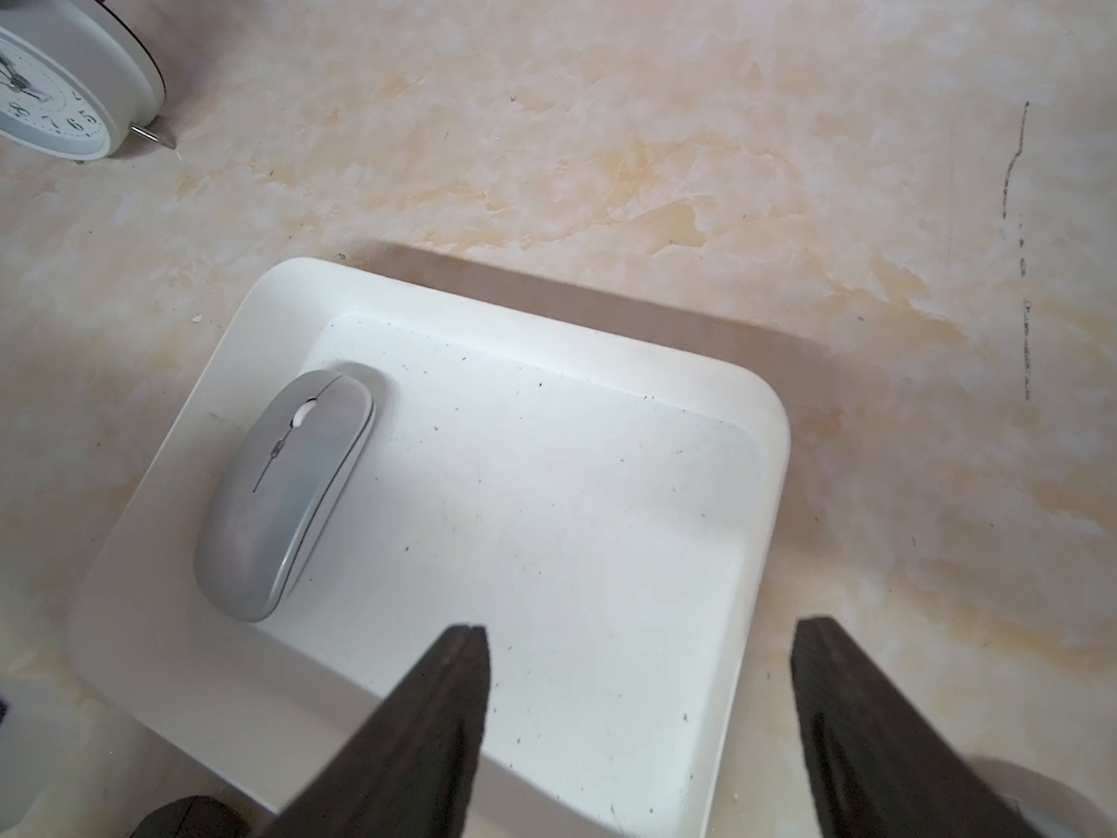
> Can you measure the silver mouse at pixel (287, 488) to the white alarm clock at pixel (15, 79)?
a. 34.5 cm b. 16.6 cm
a
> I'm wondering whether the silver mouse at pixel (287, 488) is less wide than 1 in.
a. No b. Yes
a
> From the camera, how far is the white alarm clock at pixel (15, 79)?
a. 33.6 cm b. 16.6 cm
a
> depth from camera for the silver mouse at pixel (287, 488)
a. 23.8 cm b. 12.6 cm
a
